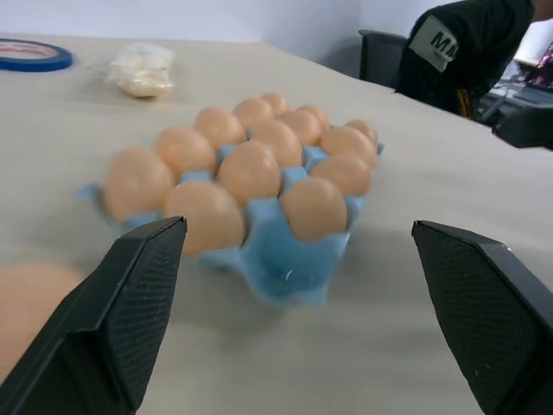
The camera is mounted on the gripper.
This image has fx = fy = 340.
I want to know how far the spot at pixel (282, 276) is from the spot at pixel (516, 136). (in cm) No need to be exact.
Close to 17 cm.
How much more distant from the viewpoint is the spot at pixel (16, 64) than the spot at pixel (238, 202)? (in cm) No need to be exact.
Just about 21 cm.
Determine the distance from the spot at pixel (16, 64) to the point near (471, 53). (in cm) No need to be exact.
103 cm or so.
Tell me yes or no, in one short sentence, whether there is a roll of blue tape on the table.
Yes, there is a roll of blue tape on the table.
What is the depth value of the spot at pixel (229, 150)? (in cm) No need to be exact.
It's about 24 cm away.
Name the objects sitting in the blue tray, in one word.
Eggs
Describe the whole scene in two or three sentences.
A blue tray of brown eggs sits on a pale table, with one cup at the near corner left empty and another rounded, egg-coloured object at the left edge. Two dark gripper fingers frame the view from either side. Behind the tray are a roll of blue tape and a pale, plastic-looking bundle, and part of a person in dark clothing is visible at the upper right.
